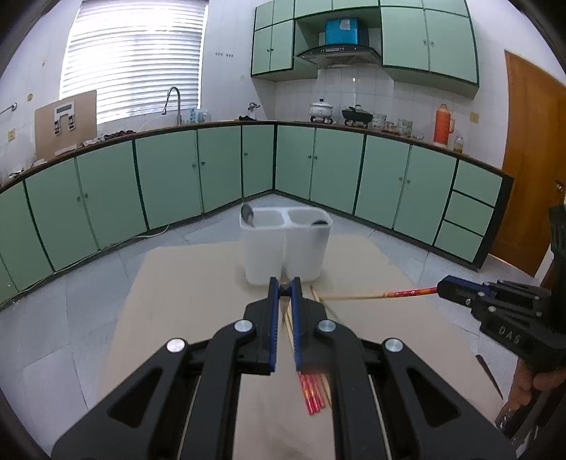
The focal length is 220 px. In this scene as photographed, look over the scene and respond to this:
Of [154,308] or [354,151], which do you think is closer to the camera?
[154,308]

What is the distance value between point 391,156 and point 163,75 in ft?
6.915

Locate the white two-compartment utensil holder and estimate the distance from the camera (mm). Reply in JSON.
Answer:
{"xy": [284, 244], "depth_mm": 351}

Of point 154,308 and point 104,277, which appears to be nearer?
point 154,308

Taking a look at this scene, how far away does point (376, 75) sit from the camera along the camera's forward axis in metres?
1.593

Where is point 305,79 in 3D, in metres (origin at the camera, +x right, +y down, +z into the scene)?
(0.257, -1.818, 2.112)

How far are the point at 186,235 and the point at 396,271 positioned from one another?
1441mm

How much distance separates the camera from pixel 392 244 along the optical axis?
4.941 feet

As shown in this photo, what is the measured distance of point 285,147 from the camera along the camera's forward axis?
2025mm

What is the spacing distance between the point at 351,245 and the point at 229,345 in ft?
1.622

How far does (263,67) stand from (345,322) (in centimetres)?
257.2

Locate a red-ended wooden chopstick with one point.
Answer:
[375,295]

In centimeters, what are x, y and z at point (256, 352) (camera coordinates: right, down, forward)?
(-1.0, 4.3, 6.9)

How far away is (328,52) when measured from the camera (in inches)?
55.04

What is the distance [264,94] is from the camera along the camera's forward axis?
2.348m

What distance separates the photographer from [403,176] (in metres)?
1.385

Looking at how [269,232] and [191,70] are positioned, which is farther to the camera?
[191,70]

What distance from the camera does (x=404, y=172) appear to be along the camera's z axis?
1.372 m

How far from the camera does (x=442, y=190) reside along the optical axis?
3.978 feet
